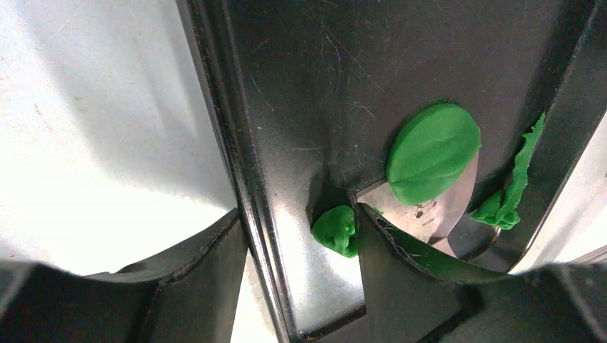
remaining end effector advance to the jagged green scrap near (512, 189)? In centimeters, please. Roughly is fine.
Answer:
About 6 centimeters, forward only.
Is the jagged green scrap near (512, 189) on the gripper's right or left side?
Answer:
That's right.
